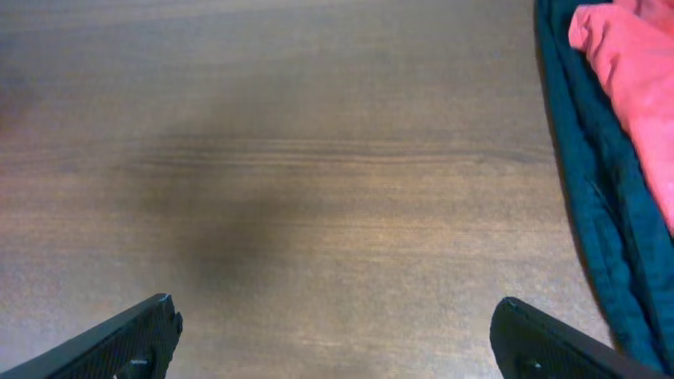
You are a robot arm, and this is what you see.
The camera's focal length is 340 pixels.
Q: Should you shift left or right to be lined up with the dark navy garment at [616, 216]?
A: right
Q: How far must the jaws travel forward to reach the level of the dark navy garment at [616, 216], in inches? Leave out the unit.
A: 7.3
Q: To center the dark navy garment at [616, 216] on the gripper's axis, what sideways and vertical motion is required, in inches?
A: right 9.5 / down 2.8
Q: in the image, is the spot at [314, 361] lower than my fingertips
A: yes
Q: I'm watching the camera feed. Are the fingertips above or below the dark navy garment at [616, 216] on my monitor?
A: below
